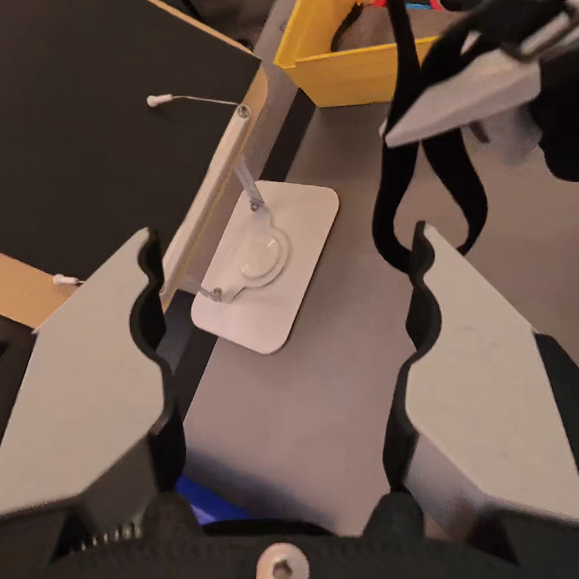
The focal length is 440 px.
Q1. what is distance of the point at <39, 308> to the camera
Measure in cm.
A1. About 38.9 cm

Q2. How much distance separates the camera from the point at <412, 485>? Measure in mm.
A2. About 73 mm

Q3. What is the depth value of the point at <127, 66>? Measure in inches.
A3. About 16.4 in

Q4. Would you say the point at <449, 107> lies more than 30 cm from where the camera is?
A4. No

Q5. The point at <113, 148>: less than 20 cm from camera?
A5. No

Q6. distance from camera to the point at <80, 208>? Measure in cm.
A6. About 39.8 cm

